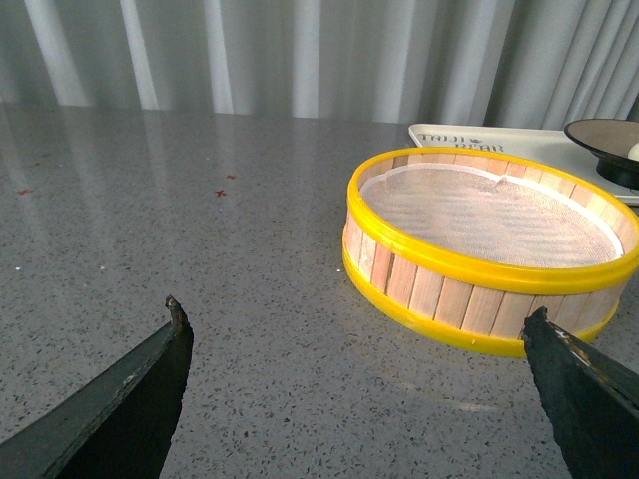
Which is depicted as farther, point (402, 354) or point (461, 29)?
point (461, 29)

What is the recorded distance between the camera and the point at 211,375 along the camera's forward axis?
0.235 meters

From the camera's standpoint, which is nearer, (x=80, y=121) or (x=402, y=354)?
(x=402, y=354)

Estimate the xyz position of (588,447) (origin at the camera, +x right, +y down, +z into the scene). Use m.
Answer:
(0.054, 0.040, 0.079)

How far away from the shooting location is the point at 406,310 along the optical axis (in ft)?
0.888

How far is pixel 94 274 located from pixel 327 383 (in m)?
0.208

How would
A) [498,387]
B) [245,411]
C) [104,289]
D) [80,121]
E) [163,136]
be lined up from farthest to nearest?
[80,121]
[163,136]
[104,289]
[498,387]
[245,411]

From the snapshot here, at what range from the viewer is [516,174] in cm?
39.4

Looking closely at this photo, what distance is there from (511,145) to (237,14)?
0.505 m

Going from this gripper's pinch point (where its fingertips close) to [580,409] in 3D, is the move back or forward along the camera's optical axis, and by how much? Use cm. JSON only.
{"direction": "back", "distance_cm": 2.1}

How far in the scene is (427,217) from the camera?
1.166 ft

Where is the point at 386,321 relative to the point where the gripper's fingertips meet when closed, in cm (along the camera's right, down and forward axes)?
(3.9, 3.2, 18.0)

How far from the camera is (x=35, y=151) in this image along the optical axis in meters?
0.540

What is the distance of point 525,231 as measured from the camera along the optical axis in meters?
0.345

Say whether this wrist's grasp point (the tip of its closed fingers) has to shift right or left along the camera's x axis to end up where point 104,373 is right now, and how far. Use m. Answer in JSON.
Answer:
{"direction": "left", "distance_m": 0.050}

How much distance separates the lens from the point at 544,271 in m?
0.229

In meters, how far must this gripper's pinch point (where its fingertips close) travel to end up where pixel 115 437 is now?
0.057

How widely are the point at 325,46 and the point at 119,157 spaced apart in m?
0.380

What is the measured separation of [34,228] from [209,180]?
184mm

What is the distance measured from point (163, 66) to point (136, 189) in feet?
1.159

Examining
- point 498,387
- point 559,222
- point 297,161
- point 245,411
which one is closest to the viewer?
point 245,411

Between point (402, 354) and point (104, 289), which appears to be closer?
point (402, 354)

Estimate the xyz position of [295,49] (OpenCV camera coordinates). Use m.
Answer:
(-0.041, -0.335, 0.678)

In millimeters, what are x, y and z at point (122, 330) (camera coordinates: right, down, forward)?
(-131, 57, 263)

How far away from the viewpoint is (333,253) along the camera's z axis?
0.353 m

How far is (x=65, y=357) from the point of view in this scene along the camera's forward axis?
0.243m

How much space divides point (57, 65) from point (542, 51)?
83.1cm
